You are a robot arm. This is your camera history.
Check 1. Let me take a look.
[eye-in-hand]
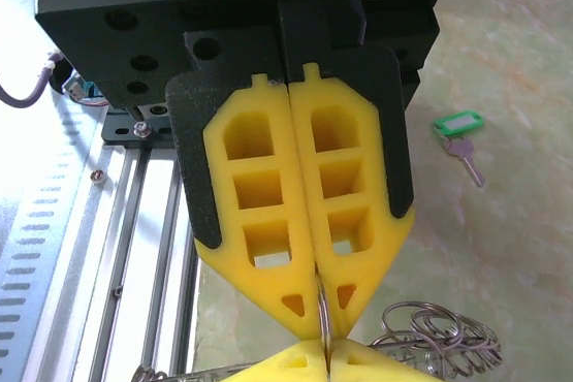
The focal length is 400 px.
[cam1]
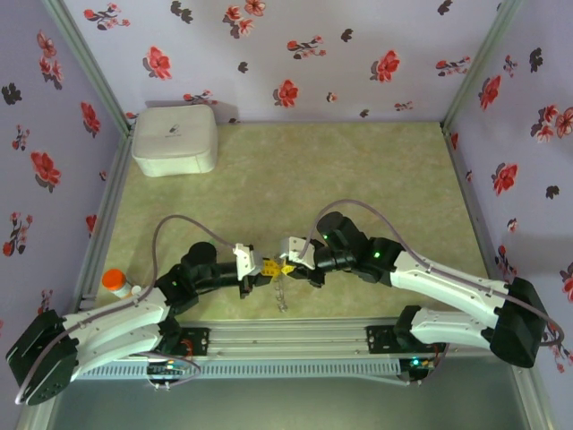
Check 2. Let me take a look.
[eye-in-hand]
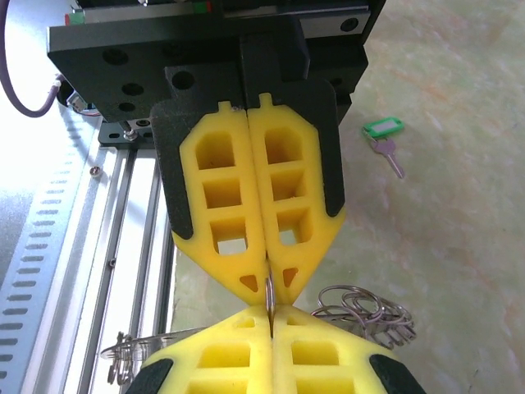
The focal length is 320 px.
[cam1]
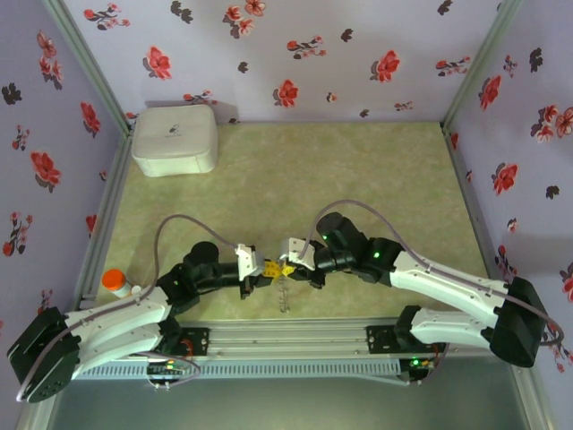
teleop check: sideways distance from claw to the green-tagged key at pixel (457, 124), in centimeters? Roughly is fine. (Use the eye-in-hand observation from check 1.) Roughly 12 cm right.
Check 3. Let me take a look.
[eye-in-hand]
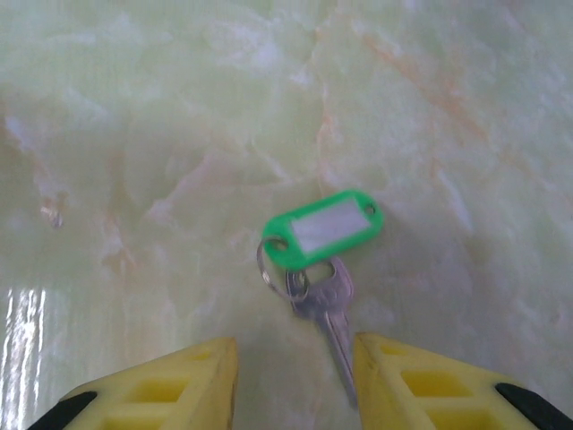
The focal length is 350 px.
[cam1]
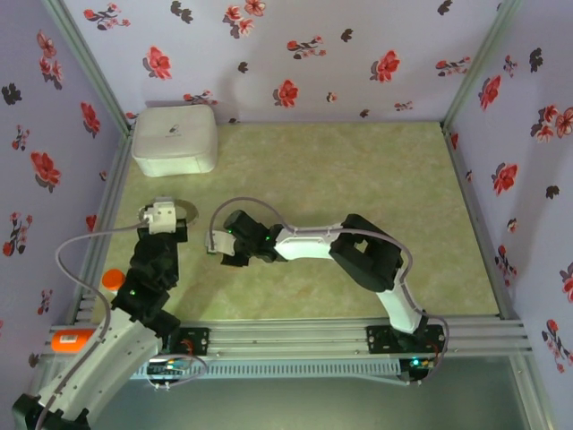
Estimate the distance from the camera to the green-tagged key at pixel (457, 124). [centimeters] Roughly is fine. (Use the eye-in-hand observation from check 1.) The green-tagged key at pixel (457, 124) sits about 34 cm away.
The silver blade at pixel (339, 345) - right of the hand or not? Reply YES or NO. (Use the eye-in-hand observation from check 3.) YES
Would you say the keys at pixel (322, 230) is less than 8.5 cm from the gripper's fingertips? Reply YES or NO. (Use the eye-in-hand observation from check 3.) YES
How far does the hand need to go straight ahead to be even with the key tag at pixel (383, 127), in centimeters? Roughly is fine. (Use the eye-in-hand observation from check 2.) It's 27 cm.
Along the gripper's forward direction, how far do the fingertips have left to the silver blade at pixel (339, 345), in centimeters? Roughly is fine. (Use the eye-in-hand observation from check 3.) About 2 cm, forward only.
